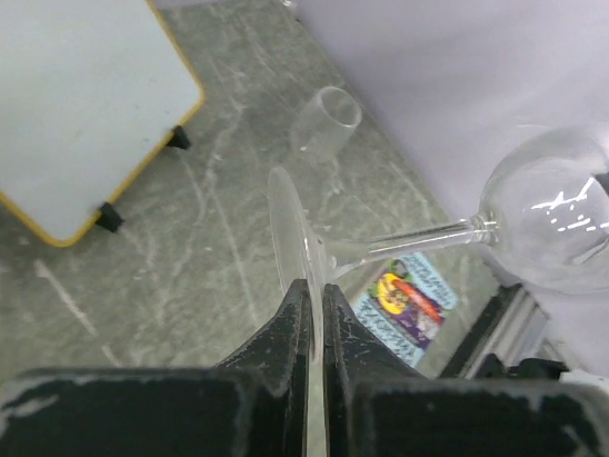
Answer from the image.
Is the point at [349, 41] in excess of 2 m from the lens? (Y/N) N.
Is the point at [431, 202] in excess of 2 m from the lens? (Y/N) N.
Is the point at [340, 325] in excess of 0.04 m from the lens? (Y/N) Y.
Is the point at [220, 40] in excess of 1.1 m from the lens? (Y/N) N.
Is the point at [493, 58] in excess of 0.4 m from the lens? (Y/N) Y.
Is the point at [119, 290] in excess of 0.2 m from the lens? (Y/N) Y.
